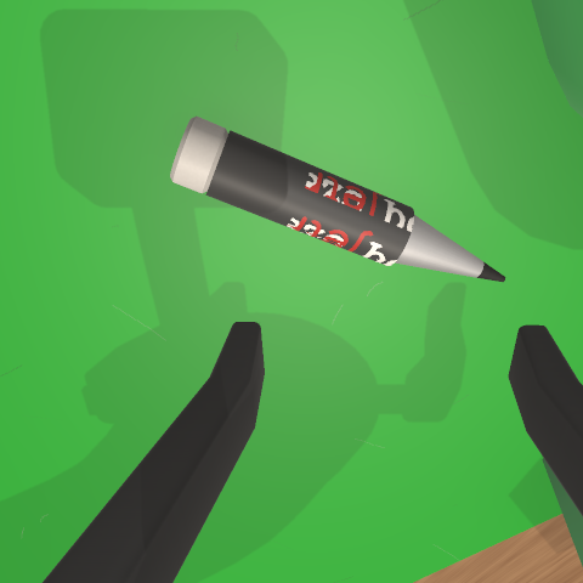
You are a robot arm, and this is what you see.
the marker at <315, 202> left or right of hand:
left
fingertip-to-pixel <577, 74> distance:
7.0 centimetres
the marker at <315, 202> offset from the fingertips along pointing direction:
2.3 centimetres
sideways offset of pixel <62, 554> from fingertips:
left: 12.5 centimetres
pixel <278, 303> L-R distance from jaws:
left: 2.9 centimetres
